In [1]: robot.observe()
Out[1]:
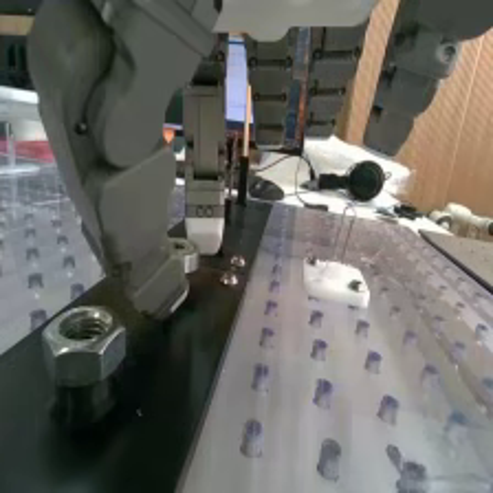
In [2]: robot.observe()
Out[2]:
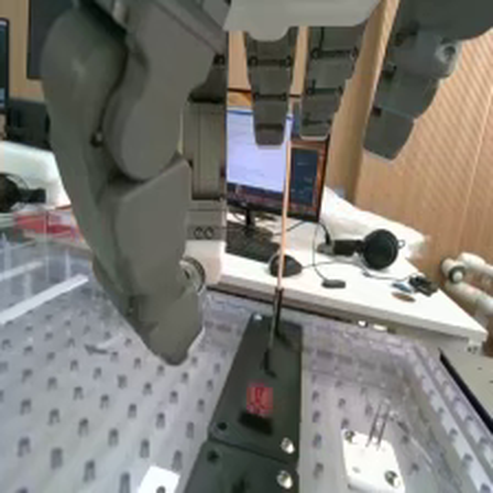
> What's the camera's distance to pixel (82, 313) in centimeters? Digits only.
35.1
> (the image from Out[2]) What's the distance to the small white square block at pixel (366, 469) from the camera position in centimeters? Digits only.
20.9
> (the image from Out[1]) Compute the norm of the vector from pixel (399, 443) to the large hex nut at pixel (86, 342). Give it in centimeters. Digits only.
9.8
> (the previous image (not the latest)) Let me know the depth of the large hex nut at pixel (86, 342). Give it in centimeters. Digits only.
7.7
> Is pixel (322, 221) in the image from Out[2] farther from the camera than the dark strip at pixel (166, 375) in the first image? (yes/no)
Yes
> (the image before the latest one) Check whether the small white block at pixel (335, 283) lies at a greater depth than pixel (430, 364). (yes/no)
Yes
